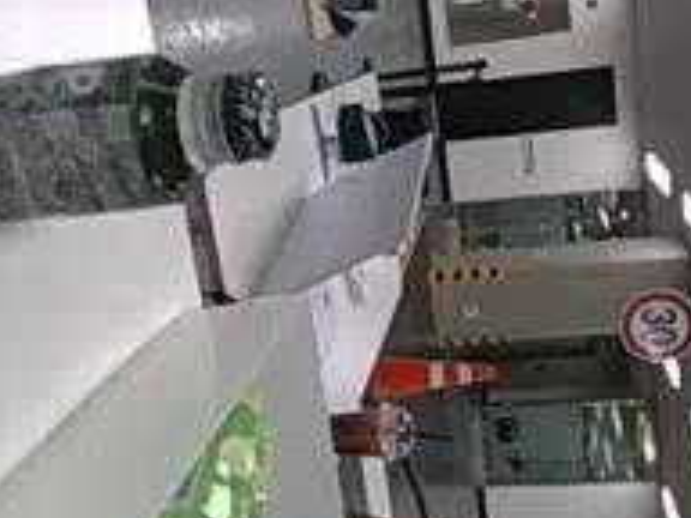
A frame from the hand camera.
From this vantage point, how far off is the spot at pixel <682, 300>? Round it.
Around 4.50 m.

Can you tell how far the spot at pixel <260, 257> is from the camera? Round it.
Around 1.06 m.

Estimate the real-world distance between the spot at pixel <332, 260> and the spot at pixel <296, 465>. Round it.
Around 0.42 m.

Between the spot at pixel <332, 260> and the spot at pixel <138, 102>, which is further from where the shot was taken?
The spot at pixel <332, 260>.

Which of these two is further from the camera: the spot at pixel <196, 411>, the spot at pixel <296, 465>?
The spot at pixel <296, 465>.

what is distance between the spot at pixel <682, 300> and the spot at pixel <196, 411>
Round it.
Around 4.59 m.

What is the depth value of the spot at pixel <134, 109>? Round it.
Around 0.31 m.

Quick check: how far is the spot at pixel <260, 257> from the spot at pixel <134, 109>? Round it.
Around 0.75 m.

